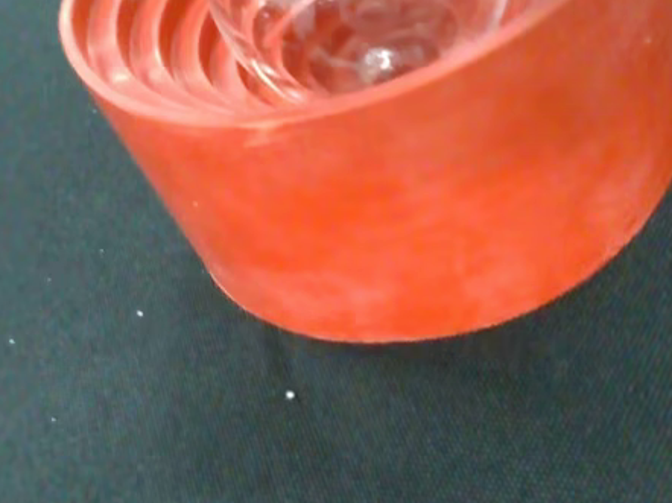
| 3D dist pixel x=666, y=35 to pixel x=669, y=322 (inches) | 1.7 |
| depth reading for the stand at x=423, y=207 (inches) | 4.9 |
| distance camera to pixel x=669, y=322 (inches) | 5.4 |
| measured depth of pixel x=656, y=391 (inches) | 5.2 |
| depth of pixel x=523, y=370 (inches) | 5.5 |
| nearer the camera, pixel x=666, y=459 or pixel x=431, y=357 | pixel x=666, y=459 |
